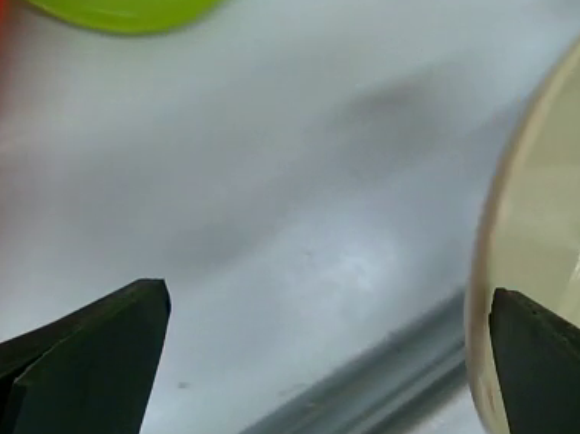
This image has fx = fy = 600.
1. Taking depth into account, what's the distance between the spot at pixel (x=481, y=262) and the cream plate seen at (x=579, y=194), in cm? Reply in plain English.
Roughly 9.4 cm in a straight line.
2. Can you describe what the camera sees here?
A pale, slightly shiny surface fills most of the view, with a grey ridged strip running diagonally near the bottom. Part of a cream, rounded dish-like object is at the right, and the edge of something bright green is at the top left. Two dark gripper fingers reach in from the lower corners.
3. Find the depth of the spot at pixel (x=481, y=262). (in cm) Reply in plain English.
Depth: 15.7 cm.
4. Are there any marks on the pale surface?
Yes, it has a few small dark specks towards the bottom.
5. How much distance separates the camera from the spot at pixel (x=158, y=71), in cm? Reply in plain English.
The camera is 32.4 cm from the spot at pixel (x=158, y=71).
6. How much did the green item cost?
The photo can't show that.
